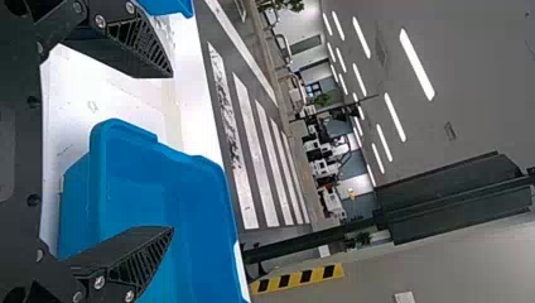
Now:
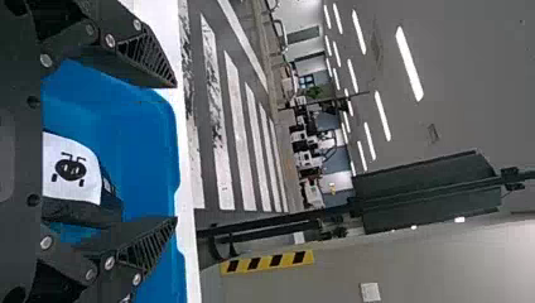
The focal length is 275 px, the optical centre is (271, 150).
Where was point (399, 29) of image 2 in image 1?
[402, 31]
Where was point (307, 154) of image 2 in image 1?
[322, 162]
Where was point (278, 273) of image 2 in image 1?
[309, 289]
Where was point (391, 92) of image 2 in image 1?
[401, 94]
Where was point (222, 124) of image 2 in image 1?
[238, 144]
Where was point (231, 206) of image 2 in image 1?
[255, 224]
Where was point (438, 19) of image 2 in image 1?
[441, 18]
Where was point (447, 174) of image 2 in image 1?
[471, 178]
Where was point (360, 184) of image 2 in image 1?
[383, 196]
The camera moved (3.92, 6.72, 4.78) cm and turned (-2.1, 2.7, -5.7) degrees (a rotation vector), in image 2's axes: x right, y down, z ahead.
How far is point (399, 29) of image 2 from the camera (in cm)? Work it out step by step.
Match in image 1: (402, 31)
Lens distortion: small
Corrected for the turn = (402, 31) rotated by (2.1, -2.7, 5.7) degrees = (400, 35)
Parallax in y = 35 - 29 = 6 px, too small to triangulate
Depth by eye ≈ 451.1 cm
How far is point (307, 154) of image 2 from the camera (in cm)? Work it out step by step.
Match in image 1: (322, 162)
Lens distortion: small
Corrected for the turn = (322, 162) rotated by (2.1, -2.7, 5.7) degrees = (308, 156)
Parallax in y = 156 - 154 = 2 px, too small to triangulate
Depth by eye ≈ 898.4 cm
